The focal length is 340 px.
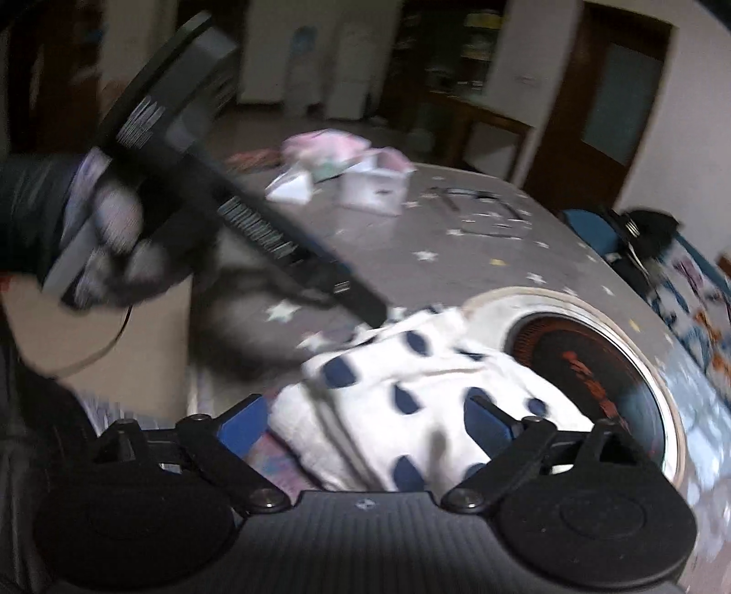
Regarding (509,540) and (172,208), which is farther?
(172,208)

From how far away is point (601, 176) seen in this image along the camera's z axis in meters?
2.001

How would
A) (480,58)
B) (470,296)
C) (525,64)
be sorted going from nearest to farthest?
(470,296) < (525,64) < (480,58)

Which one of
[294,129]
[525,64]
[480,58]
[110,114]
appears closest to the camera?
[110,114]

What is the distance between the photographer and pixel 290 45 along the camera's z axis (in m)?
3.553

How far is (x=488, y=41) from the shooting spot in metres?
2.542

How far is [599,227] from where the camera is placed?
1274 mm

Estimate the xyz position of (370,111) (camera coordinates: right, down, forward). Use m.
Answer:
(0.073, -3.079, 4.458)

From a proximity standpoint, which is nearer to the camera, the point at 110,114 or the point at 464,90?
the point at 110,114

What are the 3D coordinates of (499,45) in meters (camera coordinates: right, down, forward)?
(1.310, -2.656, 2.354)

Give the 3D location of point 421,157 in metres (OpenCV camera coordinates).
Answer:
(0.598, -1.699, 3.331)

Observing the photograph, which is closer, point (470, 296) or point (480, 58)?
point (470, 296)

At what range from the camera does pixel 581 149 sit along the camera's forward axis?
2.102m

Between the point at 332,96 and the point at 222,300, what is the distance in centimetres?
475.8

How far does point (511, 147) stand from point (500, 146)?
0.468 feet

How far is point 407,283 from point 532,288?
179mm

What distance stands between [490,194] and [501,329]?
423 mm

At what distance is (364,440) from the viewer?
0.157 metres

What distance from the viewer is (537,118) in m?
2.278

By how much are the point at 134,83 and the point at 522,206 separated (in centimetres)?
71.9

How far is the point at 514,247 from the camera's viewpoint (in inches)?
18.55

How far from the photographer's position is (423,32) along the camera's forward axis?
3382mm

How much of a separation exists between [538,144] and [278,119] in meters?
3.117
